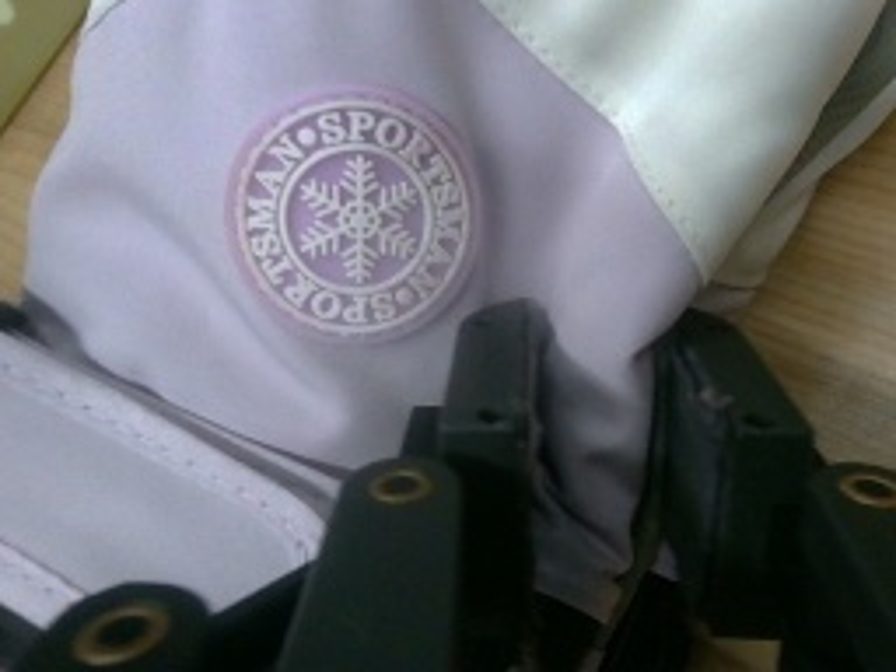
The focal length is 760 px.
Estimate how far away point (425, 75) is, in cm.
8.9
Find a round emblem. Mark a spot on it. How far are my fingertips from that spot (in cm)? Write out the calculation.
Where the fingertips would meet: at (576, 393), depth ≈ 11.2 cm
Round emblem: at (351, 201), depth ≈ 9.1 cm
Forward = object depth − fingertip depth = 9.1 − 11.2 = -2.1 cm
Right of the fingertips ≈ -2.8 cm
Down from the fingertips ≈ -2.5 cm
Straight-line distance = √(forward² + right² + down²) = √((-2.1)² + (-2.8)² + (-2.5)²) = 4.3 cm
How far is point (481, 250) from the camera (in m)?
0.095
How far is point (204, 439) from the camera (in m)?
0.094
